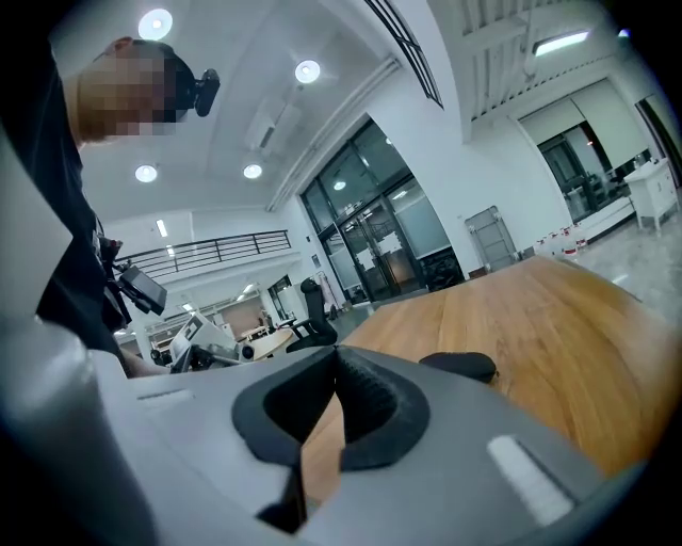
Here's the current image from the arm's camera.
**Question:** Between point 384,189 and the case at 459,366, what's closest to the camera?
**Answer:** the case at 459,366

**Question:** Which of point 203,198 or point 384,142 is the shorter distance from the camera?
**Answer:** point 384,142

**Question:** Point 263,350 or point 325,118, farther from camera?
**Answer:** point 325,118

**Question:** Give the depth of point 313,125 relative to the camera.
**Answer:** roughly 345 cm

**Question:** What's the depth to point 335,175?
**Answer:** roughly 428 cm

